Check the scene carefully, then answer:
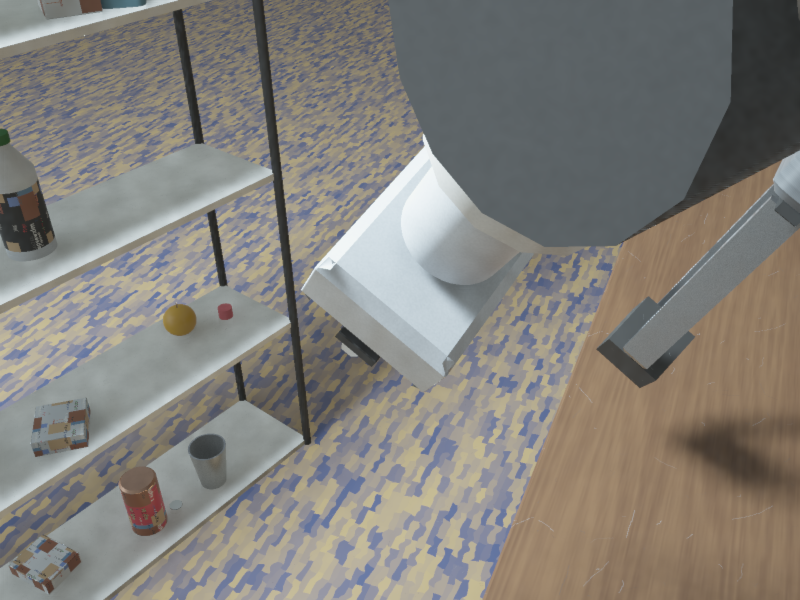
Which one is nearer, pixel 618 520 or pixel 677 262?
pixel 618 520

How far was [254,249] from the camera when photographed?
2.37 m

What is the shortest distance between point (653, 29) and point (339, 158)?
2784mm

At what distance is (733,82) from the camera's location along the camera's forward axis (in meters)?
0.13

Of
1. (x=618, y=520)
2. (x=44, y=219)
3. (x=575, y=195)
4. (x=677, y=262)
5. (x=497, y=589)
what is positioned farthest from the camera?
(x=44, y=219)

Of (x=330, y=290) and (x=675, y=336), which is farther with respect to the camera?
(x=675, y=336)

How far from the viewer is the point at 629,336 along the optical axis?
18.50 inches

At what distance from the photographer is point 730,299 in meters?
0.67

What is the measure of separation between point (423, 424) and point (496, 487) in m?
0.23

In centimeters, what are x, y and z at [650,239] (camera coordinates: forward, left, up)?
(74.7, -23.1, 5.6)

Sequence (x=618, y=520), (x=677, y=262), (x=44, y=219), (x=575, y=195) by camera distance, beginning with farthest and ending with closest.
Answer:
1. (x=44, y=219)
2. (x=677, y=262)
3. (x=618, y=520)
4. (x=575, y=195)

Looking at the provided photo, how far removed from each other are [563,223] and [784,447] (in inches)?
17.01

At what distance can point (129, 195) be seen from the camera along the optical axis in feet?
4.24

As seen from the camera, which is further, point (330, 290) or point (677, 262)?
point (677, 262)

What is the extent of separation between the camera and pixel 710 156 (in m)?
0.14

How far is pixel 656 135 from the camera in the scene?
0.14 m

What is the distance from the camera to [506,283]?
0.30m

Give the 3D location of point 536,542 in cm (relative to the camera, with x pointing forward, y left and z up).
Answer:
(46.8, -7.9, -14.0)

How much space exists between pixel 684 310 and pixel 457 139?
290mm

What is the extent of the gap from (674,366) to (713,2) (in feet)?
1.65

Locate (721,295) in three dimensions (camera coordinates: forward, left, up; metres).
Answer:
(0.425, -0.169, 0.002)

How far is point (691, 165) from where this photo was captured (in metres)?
0.14

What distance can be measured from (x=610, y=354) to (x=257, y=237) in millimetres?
2021
